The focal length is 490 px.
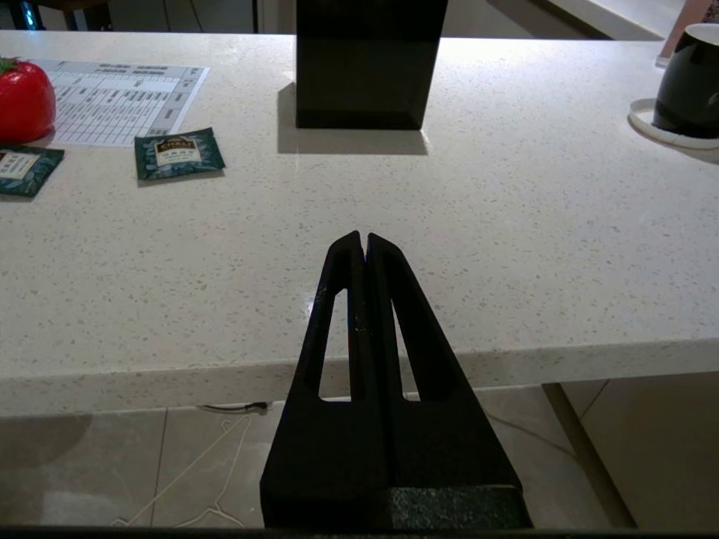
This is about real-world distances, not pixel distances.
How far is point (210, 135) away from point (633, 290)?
1.268ft

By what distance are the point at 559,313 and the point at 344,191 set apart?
0.20 metres

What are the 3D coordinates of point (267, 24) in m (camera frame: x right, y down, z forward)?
(-0.311, -0.820, 1.622)

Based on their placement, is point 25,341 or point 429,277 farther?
point 429,277

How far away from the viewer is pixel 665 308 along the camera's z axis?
0.36 m

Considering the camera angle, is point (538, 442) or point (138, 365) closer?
point (138, 365)

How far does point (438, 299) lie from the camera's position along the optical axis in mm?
338

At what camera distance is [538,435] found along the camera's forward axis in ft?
4.12

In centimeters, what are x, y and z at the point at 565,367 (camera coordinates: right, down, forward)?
(13.3, 6.3, 32.7)

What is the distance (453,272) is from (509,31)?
130.5 cm

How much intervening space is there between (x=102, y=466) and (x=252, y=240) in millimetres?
993

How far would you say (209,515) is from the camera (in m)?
1.02

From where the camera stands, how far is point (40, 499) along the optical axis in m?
1.01

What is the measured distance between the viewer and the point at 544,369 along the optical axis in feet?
1.07

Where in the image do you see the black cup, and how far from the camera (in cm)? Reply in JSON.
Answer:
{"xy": [711, 79], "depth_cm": 51.4}

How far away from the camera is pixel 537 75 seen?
68.2 centimetres

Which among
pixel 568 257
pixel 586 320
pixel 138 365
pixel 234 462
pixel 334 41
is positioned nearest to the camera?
pixel 138 365

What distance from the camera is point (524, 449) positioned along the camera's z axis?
1.23 m
